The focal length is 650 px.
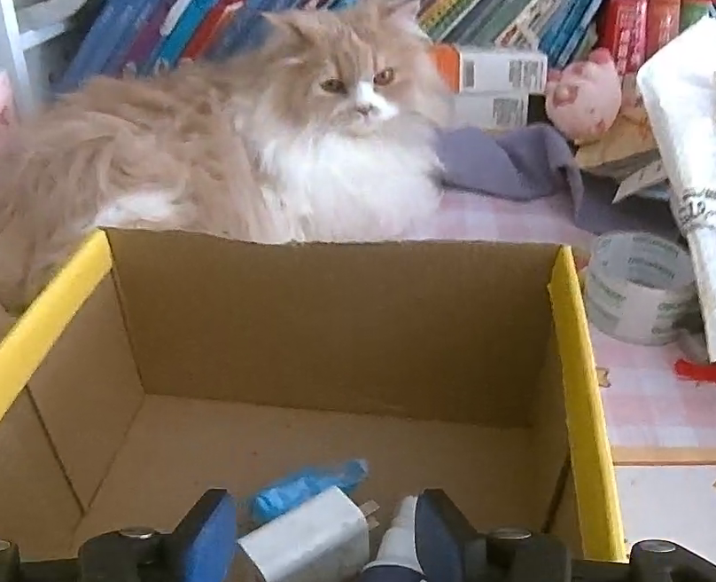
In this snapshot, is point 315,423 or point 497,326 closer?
point 497,326

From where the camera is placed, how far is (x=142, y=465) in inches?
13.49

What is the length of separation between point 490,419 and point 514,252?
0.344ft

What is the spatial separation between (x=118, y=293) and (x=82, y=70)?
0.490 meters

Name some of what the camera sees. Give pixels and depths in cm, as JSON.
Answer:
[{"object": "counter", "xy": [679, 421], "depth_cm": 36.1}, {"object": "crumpled blue wrapper", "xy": [307, 483], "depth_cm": 28.8}, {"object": "white charger plug", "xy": [303, 550], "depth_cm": 24.9}]

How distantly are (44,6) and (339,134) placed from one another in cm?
39.4

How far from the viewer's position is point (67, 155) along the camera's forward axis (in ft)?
1.438

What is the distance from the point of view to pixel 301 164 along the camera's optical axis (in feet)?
1.619

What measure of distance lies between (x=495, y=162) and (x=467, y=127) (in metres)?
0.059

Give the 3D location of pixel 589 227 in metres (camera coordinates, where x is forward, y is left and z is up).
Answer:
(0.552, -0.202, 0.057)

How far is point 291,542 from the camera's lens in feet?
0.826

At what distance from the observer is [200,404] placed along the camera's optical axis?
382 mm

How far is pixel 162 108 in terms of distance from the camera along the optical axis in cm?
46.8

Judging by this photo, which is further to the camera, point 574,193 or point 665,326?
point 574,193

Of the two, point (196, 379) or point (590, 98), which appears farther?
point (590, 98)

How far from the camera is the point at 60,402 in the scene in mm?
288

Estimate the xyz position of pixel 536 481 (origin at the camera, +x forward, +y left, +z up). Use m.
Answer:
(0.306, -0.088, -0.091)

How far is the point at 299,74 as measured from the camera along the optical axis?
495 mm
